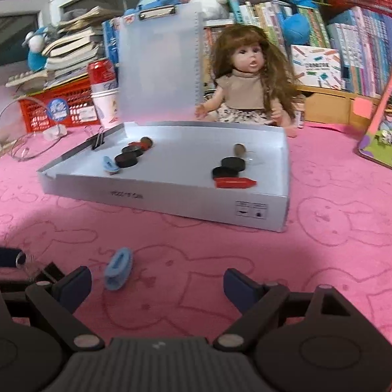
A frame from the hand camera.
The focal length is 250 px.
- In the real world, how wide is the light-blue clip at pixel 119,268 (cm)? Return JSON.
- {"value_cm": 1.8}
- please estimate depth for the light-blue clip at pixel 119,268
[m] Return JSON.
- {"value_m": 0.173}
